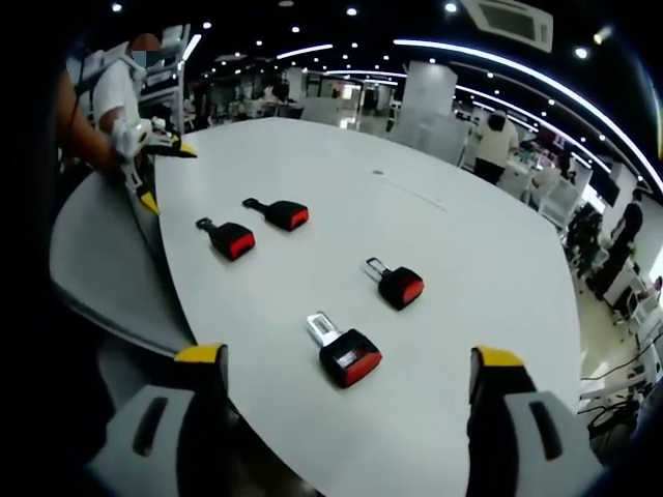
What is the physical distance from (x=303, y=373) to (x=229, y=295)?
140 mm

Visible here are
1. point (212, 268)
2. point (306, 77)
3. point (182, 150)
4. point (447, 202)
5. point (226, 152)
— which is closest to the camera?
point (212, 268)

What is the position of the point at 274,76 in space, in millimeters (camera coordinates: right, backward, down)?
(-1734, -4241, -4749)

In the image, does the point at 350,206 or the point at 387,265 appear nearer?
the point at 387,265

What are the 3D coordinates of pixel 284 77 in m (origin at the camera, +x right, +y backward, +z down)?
(-1.508, -4.471, -4.885)

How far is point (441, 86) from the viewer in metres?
3.464

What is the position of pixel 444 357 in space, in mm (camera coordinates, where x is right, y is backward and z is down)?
(129, -222, 127)

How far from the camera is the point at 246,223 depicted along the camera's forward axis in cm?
38.2

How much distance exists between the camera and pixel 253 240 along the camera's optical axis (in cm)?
31.9

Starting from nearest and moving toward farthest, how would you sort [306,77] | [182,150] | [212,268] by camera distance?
1. [212,268]
2. [182,150]
3. [306,77]

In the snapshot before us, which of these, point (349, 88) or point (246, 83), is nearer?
point (246, 83)

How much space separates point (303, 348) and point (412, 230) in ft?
1.026

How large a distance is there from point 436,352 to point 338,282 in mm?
161

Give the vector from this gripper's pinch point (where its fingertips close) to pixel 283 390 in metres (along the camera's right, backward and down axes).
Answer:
(-0.059, -0.056, 0.075)

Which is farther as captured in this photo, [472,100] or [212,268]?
[472,100]

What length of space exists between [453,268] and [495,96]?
6619mm

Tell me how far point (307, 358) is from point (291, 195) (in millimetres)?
370

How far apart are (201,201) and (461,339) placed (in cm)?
57.6

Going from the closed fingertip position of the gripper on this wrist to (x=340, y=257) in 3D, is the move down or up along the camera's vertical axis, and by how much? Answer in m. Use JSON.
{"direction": "up", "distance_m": 0.056}

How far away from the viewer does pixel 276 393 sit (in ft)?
0.584

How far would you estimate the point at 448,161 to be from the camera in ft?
3.719

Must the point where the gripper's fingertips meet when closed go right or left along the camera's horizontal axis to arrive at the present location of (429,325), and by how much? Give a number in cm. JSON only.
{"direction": "right", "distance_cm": 11.4}

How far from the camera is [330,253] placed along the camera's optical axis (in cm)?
34.4

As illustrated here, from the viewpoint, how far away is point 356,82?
483.5 cm

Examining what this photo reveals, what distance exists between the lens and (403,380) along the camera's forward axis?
0.201m

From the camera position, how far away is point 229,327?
225mm

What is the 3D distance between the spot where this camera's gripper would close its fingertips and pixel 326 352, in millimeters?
80
